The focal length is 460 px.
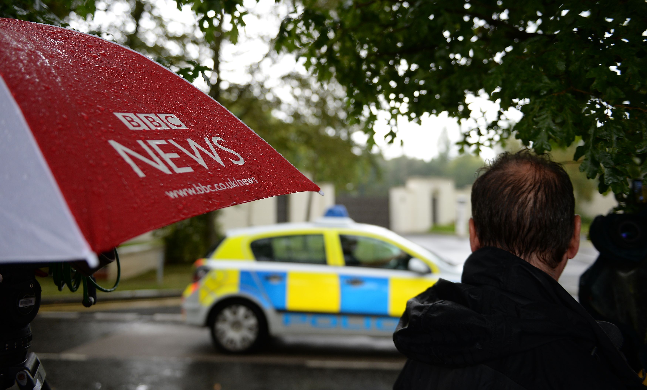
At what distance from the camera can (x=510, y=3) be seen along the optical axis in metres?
2.17

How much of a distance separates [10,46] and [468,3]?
6.91ft

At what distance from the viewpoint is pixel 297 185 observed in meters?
1.39

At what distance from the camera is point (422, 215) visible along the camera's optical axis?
24.9 meters

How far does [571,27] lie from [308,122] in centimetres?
1007

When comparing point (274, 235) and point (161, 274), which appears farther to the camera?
point (161, 274)

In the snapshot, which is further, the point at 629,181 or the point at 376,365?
the point at 376,365

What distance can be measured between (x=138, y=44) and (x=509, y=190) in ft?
32.5

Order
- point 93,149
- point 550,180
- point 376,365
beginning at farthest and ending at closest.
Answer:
1. point 376,365
2. point 550,180
3. point 93,149

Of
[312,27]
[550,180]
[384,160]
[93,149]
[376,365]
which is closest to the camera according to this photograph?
[93,149]

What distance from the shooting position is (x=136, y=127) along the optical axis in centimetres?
114

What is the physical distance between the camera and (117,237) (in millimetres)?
832

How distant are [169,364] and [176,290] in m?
4.18

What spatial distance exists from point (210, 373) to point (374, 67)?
12.5 ft

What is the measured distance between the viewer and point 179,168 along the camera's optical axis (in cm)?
110

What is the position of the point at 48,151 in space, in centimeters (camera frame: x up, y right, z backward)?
(8, -54, -90)

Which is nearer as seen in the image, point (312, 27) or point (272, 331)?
point (312, 27)

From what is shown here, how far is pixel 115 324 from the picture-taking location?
7.04 metres

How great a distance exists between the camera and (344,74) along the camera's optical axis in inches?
115

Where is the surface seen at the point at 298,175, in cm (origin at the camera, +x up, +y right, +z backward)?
(6, -8, -146)

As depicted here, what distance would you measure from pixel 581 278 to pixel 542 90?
36.3 inches

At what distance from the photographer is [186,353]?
570 cm

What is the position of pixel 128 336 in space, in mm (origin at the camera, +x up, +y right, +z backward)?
(-1972, -2727, -6434)
